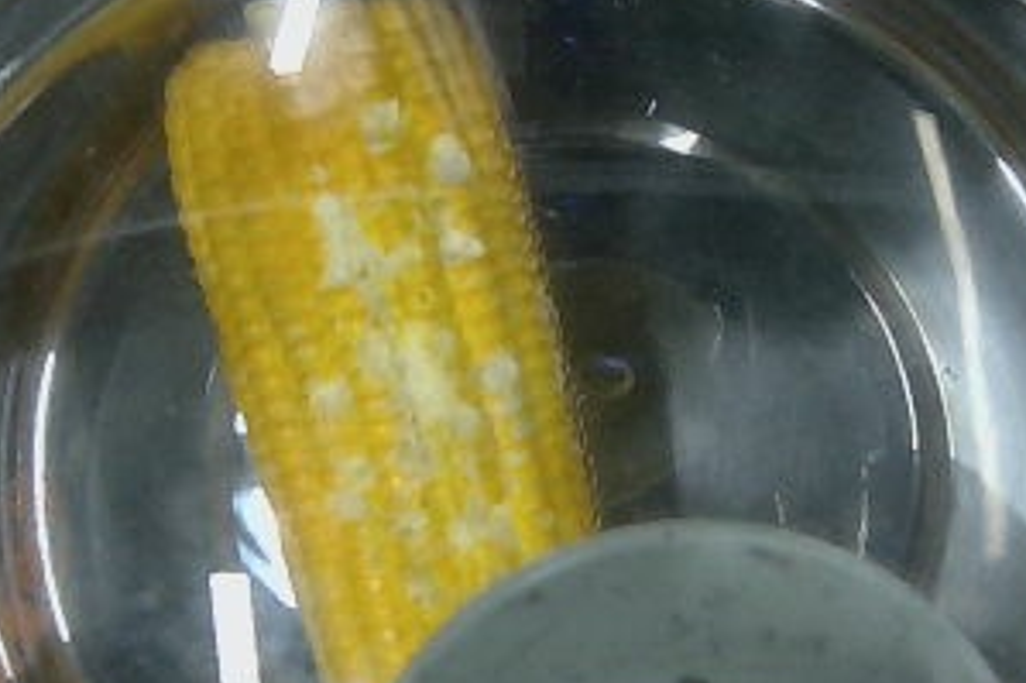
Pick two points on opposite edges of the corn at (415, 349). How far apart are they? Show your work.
True span ≈ 4.9 cm
Edges: (233, 401), (551, 312)
Apparent span = √((551 - 233)² + (401 - 312)²) = 330 px
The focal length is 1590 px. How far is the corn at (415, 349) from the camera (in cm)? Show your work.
Depth = focal length · true span / apparent span = 1590 · 4.9 / 330 = 23.6 cm
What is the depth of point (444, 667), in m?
0.151
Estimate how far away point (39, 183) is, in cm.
21.2
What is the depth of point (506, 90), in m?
0.235
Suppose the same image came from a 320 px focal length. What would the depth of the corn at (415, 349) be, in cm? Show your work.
Depth = focal length · true span / apparent span = 320 · 4.9 / 330 = 4.8 cm
